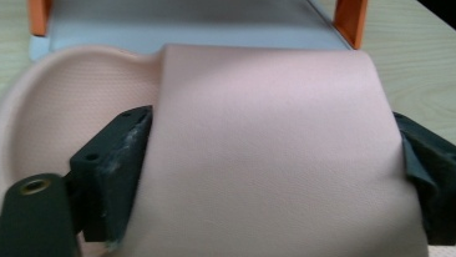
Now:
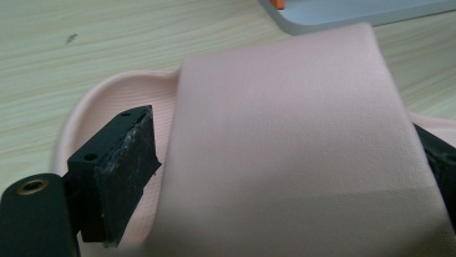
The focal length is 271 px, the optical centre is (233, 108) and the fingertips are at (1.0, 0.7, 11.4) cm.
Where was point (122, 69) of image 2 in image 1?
out of view
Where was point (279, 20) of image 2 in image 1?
[28, 52]
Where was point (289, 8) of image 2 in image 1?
[58, 37]
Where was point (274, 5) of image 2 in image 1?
[30, 28]
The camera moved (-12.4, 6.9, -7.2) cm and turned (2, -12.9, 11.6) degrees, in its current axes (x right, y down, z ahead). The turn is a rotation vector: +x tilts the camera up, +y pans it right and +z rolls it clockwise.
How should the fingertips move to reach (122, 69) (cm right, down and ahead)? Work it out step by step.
In image 1: out of view, so can't triangulate
Depth ≈ 20.4 cm
Right of the camera = (x - centre x) * depth / focal length = (122 - 233) * 20.4 / 271 = -8.4 cm
Down from the camera = (y - centre y) * depth / focal length = (69 - 108) * 20.4 / 271 = -2.9 cm
From the fingertips = (right, down, depth) - fingertips = (-8.4, -2.9, 20.4) - (1.0, 0.7, 11.4) = (-9.4, -3.6, 9.0) cm
If I closed now, would that point be between the fingertips? no
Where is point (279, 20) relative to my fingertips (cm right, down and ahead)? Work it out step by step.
In image 1: (28, 52)
Lens distortion: small
Without the rotation = (28, 52) rotated by (-2, 12.9, -11.6) degrees = (107, 99)
Shift in x = 107 - 279 = -172 px
Pixels from centre = 107 - 233 = -126 px
Depth = (focal length * move right - pixels from centre * move ahead) / shift = (271 * (-12.4) - (-126) * (-7.2)) / (-172) = (-3360.4 - 907.2) / (-172) = -4267.6 / (-172) = 24.8 cm
Right of the camera = (x - centre x) * depth / focal length = (279 - 233) * 24.8 / 271 = 4.2 cm
Down from the camera = (y - centre y) * depth / focal length = (20 - 108) * 24.8 / 271 = -8.1 cm
From the fingertips = (right, down, depth) - fingertips = (4.2, -8.1, 24.8) - (1.0, 0.7, 11.4) = (3.2, -8.8, 13.4) cm
If I closed now, would that point be between the fingertips? no
